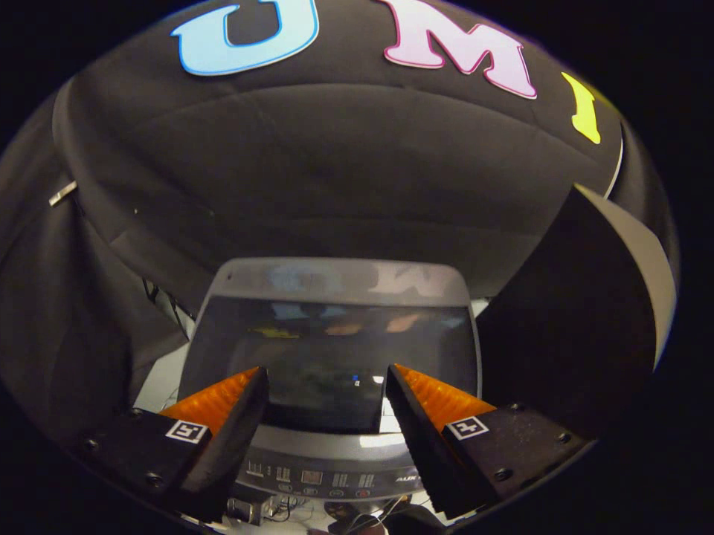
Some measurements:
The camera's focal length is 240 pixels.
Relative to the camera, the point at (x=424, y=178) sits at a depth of 49.7 centimeters.
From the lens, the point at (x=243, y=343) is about 25.9 centimeters away.
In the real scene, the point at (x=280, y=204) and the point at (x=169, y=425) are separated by 55.7 centimeters, point to point.
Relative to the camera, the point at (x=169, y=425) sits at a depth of 5.2 centimeters.
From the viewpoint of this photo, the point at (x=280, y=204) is 54.1 centimeters away.
